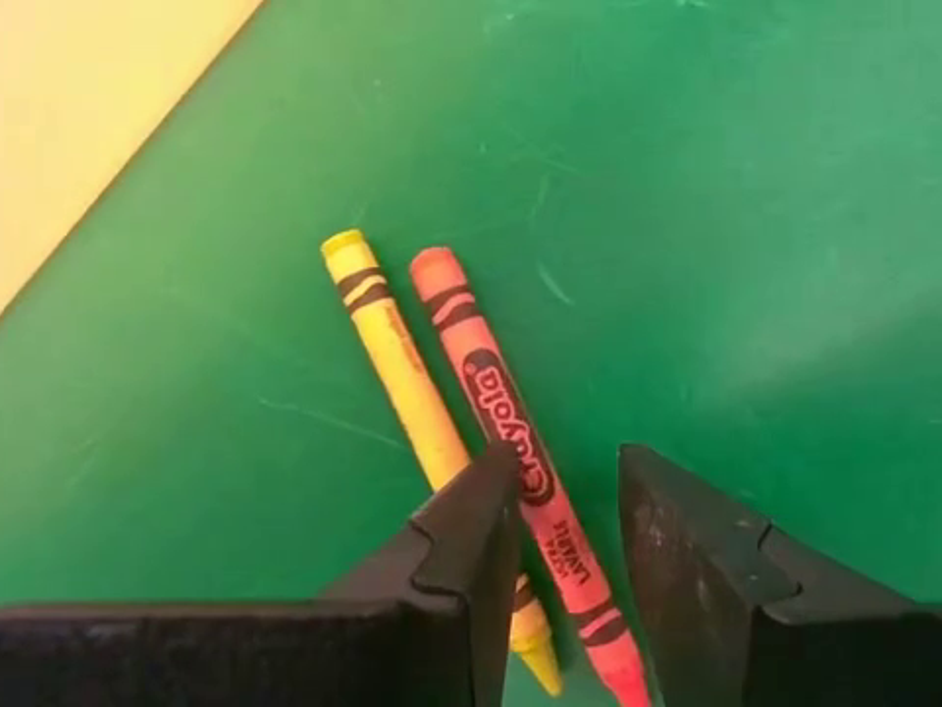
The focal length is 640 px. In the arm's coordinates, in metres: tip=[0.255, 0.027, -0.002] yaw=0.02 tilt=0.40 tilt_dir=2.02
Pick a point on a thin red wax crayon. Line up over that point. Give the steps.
Thin red wax crayon: pixel (540, 484)
Where the gripper would land: (574, 464)
Offset right in the picture ≈ -0.005 m
Offset up in the picture ≈ -0.002 m
Picture right, in the arm's axes = (cos(yaw), sin(yaw)) = (cos(0.02), sin(0.02)) = (1.000, 0.020)
Picture up, in the arm's axes = (-sin(yaw), cos(yaw)) = (-0.020, 1.000)
Move = offset right * picture right + offset up * picture up = -0.005 * (1.000, 0.020) + (-0.002) * (-0.020, 1.000) = (-0.005, -0.002) m
Goal = tip + move = (0.255, 0.027) + (-0.005, -0.002) = (0.250, 0.025) m
Length of the move = sqrt((-0.005)^2 + (-0.002)^2) = 0.005 m
Lined up before the move (within 0.02 m)? 0.005 < 0.02, so yes
